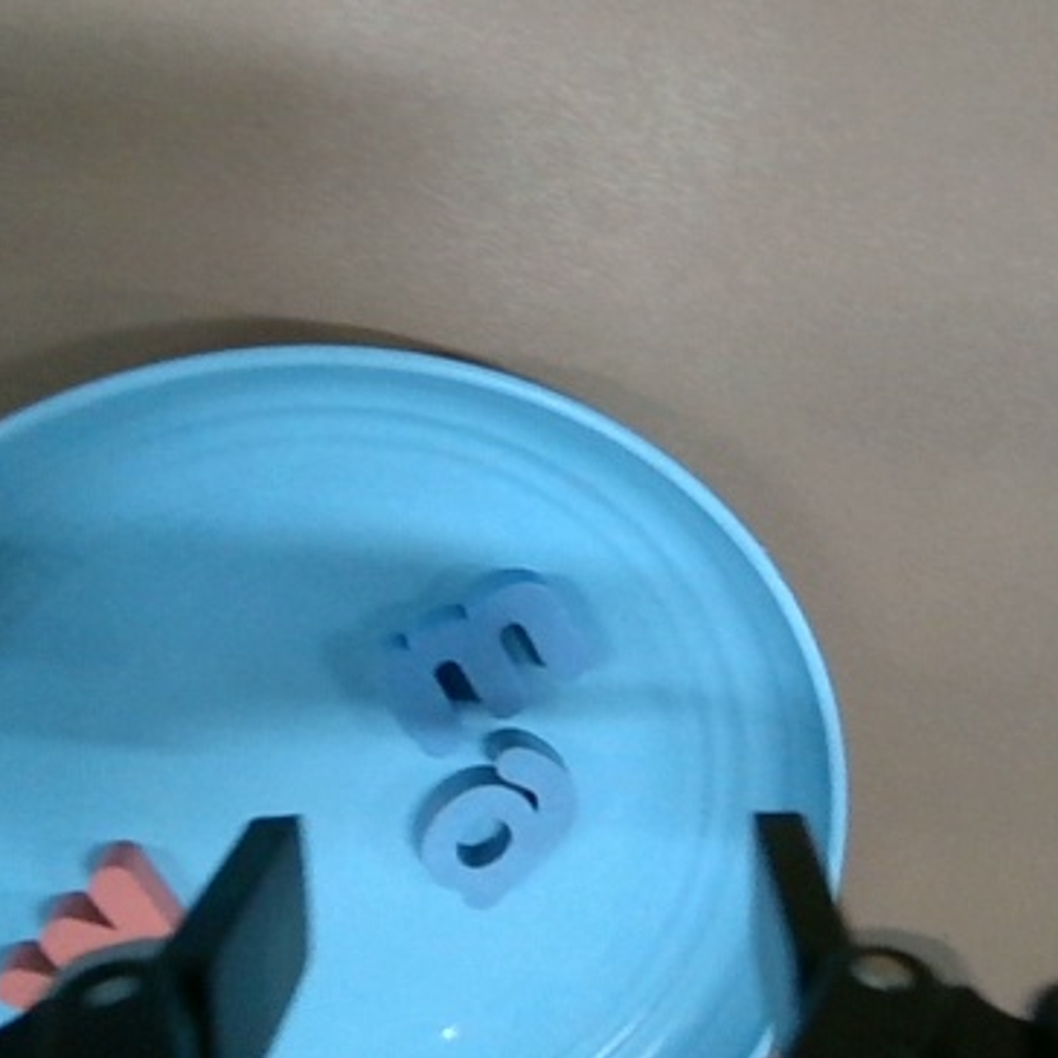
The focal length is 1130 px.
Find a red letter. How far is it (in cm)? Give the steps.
Pixel: (82, 925)
Endpoints: (23, 1006), (157, 873)
Size in pixels = sqrt((157 - 23)**2 + (1006 - 873)**2) = 189 px
True size ~ 3.5 cm
Distance = focal length * true size / size in pixels = 1130 * 3.5 / 189 = 20.9 cm
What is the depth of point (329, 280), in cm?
19.9
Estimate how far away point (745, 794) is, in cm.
23.0
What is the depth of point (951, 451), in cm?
23.6
